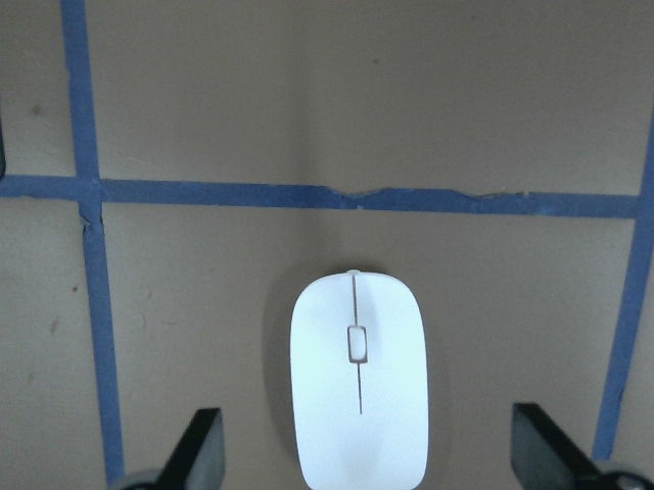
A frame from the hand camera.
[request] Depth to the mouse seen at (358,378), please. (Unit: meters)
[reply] ~0.197 meters.
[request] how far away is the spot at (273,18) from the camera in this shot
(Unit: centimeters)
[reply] ~18.8 centimeters.
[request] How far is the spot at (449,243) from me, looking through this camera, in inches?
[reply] ~8.2 inches.
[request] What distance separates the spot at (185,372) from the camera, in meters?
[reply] ~0.225 meters.
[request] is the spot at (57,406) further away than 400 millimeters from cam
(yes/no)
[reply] No.
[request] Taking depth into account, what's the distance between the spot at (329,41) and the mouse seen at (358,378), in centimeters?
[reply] ~13.7 centimeters.
